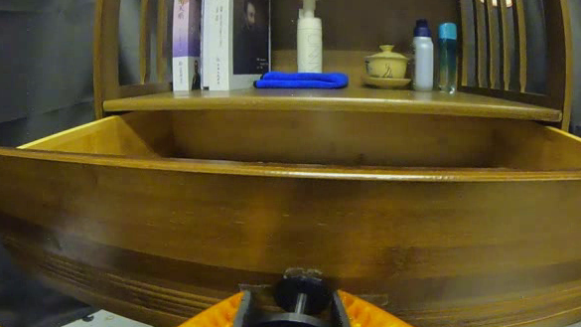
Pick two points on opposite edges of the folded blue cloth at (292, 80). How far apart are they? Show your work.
Physical size ≈ 14.4 cm
Opposite edges: (258, 80), (348, 80)
Size in the image = 348 - 258 = 90 px
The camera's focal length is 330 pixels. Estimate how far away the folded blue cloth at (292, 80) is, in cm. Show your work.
Depth = focal length · physical size / size in the image = 330 · 14.4 / 90 = 52.8 cm
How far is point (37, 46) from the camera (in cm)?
68.9
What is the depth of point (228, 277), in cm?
15.6
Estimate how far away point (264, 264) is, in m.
0.15
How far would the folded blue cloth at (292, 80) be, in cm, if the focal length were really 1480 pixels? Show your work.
Depth = focal length · physical size / size in the image = 1480 · 14.4 / 90 = 236.8 cm
